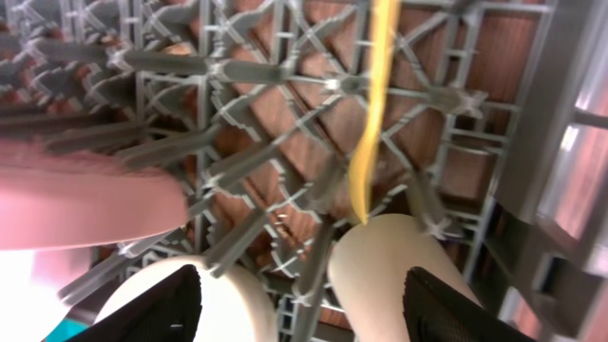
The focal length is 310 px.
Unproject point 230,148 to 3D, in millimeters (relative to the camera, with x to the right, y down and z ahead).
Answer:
(-56, -16, 241)

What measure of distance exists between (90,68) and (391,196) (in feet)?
0.842

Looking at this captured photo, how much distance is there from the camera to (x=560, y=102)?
13.9cm

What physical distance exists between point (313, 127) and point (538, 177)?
131 mm

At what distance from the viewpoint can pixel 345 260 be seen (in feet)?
0.601

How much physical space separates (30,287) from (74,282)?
0.024 metres

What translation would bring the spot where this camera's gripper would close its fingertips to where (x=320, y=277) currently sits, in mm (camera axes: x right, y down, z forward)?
(11, 25, 75)

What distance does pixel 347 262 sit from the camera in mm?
181

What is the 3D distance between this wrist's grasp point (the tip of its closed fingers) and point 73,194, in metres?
0.086

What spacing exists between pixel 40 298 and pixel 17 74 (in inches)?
7.41

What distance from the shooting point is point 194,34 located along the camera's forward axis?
0.229 metres

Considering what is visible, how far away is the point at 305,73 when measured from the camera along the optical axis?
0.712ft

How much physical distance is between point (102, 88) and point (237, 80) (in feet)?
0.473

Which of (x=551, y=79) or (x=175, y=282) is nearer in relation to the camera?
(x=175, y=282)

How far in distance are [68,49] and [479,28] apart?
279 millimetres

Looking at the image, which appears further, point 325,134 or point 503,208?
point 325,134

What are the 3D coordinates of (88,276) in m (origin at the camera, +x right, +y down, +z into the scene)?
(-0.154, 0.078, 0.221)

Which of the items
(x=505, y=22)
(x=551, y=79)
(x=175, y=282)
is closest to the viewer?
(x=175, y=282)

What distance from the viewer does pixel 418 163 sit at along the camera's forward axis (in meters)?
0.209

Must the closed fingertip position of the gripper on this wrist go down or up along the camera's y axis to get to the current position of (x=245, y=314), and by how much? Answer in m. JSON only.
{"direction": "down", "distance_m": 0.052}

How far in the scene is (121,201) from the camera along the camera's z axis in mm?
125

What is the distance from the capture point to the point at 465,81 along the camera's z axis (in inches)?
7.30

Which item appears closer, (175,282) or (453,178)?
(175,282)

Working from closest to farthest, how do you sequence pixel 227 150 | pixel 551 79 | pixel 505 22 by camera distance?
pixel 551 79 → pixel 505 22 → pixel 227 150

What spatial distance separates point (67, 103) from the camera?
0.262 meters

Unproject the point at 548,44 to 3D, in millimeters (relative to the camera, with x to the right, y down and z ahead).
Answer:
(130, -66, 160)

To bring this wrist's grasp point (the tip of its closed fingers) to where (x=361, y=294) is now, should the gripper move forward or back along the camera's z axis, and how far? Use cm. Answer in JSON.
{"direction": "forward", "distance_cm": 6.6}
